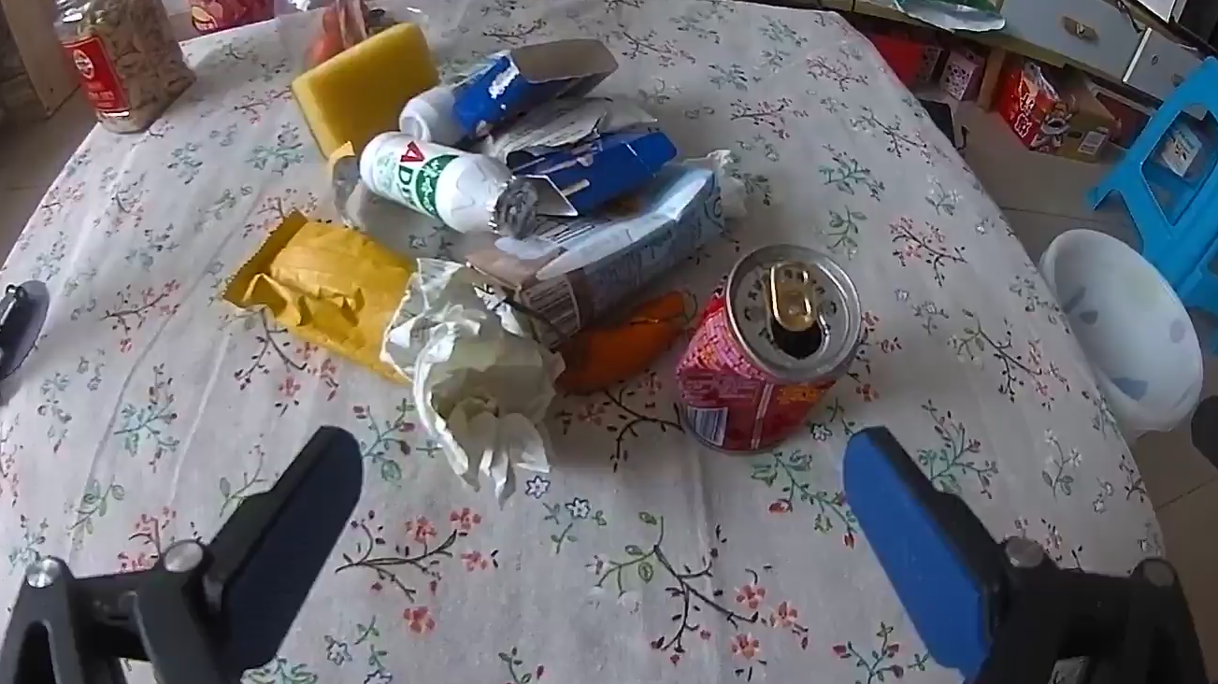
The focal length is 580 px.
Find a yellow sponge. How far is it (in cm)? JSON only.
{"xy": [353, 95], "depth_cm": 30.2}
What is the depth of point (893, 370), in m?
0.254
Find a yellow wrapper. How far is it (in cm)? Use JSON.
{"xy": [328, 280], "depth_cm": 24.8}
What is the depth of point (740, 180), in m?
0.311
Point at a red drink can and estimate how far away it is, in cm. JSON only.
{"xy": [774, 339], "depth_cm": 17.4}
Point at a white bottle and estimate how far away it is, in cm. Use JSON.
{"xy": [468, 192], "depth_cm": 24.2}
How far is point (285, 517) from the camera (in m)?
0.077
